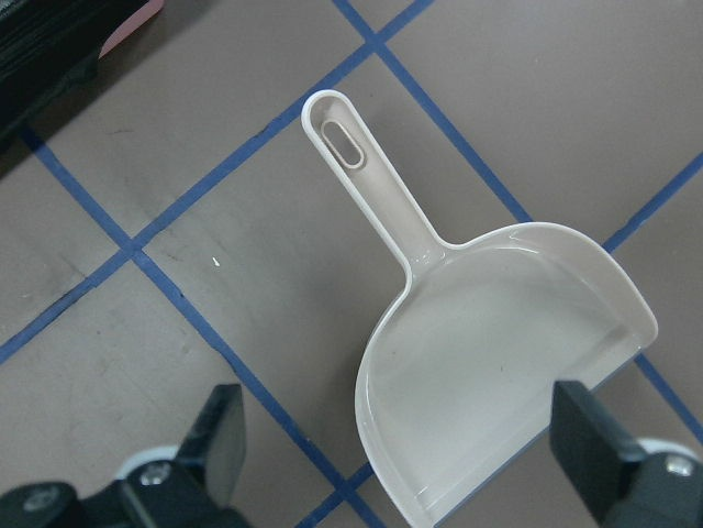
Can I get the width of the dustpan handle?

Roughly 1.3 inches.

